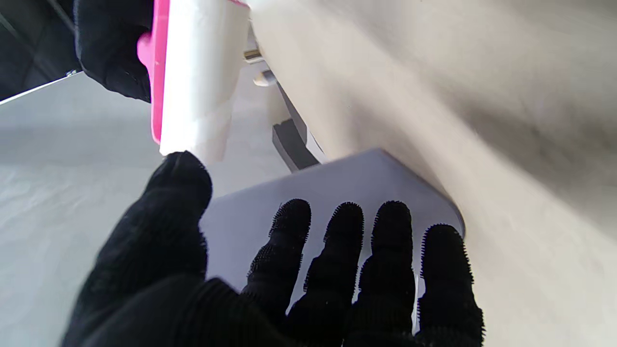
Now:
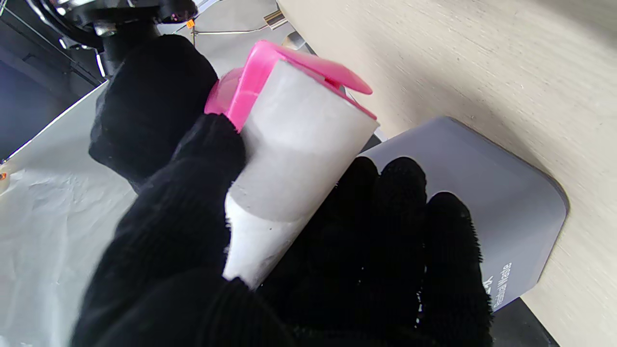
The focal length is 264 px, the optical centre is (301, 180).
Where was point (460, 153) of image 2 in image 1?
[385, 177]
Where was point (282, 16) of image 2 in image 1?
[260, 55]
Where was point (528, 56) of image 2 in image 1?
[433, 94]
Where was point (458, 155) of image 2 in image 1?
[383, 178]
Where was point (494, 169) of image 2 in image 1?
[410, 192]
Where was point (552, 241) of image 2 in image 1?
hidden
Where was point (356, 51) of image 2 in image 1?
[315, 89]
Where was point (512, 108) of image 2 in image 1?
[424, 139]
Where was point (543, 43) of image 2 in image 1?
[441, 84]
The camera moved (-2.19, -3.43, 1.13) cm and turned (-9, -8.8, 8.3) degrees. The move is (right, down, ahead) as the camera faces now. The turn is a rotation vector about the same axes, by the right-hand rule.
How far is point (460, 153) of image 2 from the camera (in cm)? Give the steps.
Same point in image 1: (385, 177)
Lens distortion: small
Corrected for the turn = (385, 177) rotated by (9, 8.8, -8.3) degrees = (430, 117)
Parallax in y = 117 - 153 = -36 px
Pixels from centre = 117 - 180 = -63 px
Depth = (focal length * move down - pixels from centre * move ahead) / parallax = (264 * (-3.43) - (-63) * 1.13) / (-36) = (-905.52 - (-71.19)) / (-36) = -834.33 / (-36) = 23.2 cm
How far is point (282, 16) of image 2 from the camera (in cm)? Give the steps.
Same point in image 1: (260, 55)
Lens distortion: small
Corrected for the turn = (260, 55) rotated by (9, 8.8, -8.3) degrees = (277, 8)
Parallax in y = 8 - 16 = -8 px, too small to triangulate
Depth ~ 82.2 cm
